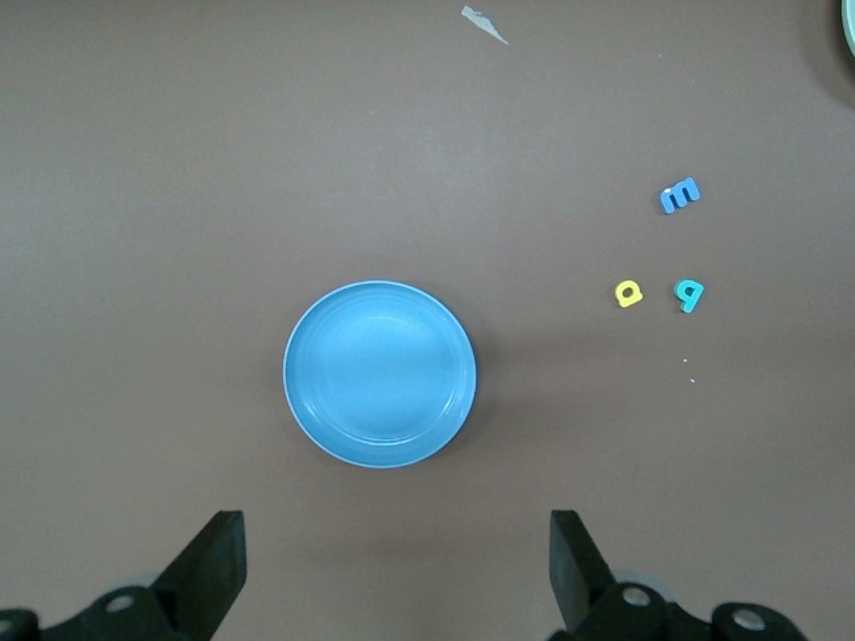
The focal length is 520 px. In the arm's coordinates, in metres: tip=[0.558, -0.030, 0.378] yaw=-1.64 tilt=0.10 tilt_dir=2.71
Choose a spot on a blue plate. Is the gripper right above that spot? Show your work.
Blue plate: pixel (378, 370)
Spot straight below the gripper: (434, 320)
Error right in the picture ≈ -0.060 m
Error up in the picture ≈ -0.053 m
Picture right, in the arm's axes = (cos(yaw), sin(yaw)) = (cos(-1.64), sin(-1.64)) = (-0.069, -0.998)
Picture up, in the arm's axes = (-sin(yaw), cos(yaw)) = (0.998, -0.069)
Move = error right × picture right + error up × picture up = -0.060 × (-0.069, -0.998) + (-0.053) × (0.998, -0.069) = (-0.049, 0.064) m
Target = tip + move = (0.558, -0.030) + (-0.049, 0.064) = (0.509, 0.034) m
Length of the move = √((-0.049)² + 0.064²) = 0.081 m
Lined up (within 0.02 m)? 0.081 ≥ 0.02, so no
